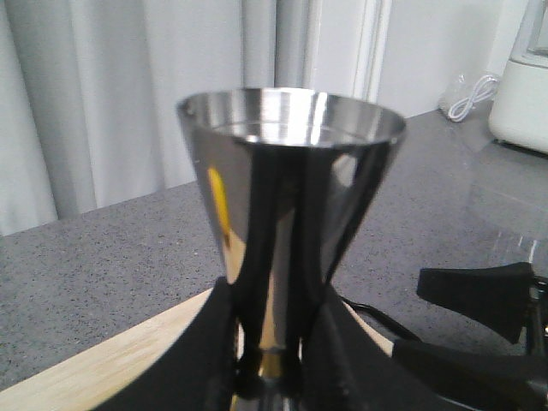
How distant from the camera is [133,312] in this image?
0.398m

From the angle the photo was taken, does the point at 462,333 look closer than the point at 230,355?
No

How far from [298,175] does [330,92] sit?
0.746 metres

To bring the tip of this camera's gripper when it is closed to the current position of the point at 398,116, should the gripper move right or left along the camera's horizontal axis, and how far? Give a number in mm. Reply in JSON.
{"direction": "right", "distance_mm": 27}

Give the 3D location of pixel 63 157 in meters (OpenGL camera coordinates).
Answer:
(-0.261, 0.039, -0.528)

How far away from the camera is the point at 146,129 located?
1.895 ft

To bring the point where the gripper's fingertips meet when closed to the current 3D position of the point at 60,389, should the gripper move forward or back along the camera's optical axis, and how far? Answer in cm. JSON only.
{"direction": "forward", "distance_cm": 18.7}

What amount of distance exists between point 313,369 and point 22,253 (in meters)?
0.488

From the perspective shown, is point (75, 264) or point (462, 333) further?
point (75, 264)

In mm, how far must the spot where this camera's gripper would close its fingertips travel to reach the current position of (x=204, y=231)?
421

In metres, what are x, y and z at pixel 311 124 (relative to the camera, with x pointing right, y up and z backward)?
(0.009, 0.016, -0.108)

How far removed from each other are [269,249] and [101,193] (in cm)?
53.6

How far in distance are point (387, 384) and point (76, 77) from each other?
0.515 metres

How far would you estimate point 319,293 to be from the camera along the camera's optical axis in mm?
86

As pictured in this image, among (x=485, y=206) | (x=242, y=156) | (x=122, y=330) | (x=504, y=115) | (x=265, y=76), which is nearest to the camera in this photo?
(x=242, y=156)

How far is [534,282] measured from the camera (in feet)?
0.910

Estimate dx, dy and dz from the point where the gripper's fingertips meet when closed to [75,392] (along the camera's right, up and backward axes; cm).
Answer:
(-14.1, -11.2, -18.6)

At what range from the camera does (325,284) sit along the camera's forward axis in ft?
0.285

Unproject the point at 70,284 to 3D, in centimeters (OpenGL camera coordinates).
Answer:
(-20.6, -9.7, -42.9)

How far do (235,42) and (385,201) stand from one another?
315 mm

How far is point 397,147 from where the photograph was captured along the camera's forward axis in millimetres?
78

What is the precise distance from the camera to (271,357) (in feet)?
0.293

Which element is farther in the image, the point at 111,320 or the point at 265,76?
the point at 265,76

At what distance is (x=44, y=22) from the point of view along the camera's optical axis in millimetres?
463

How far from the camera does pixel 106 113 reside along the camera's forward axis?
0.518 metres

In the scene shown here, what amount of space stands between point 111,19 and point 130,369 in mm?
377

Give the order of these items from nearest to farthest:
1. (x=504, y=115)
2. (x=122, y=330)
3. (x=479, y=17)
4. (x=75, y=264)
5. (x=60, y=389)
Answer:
(x=60, y=389)
(x=122, y=330)
(x=75, y=264)
(x=504, y=115)
(x=479, y=17)
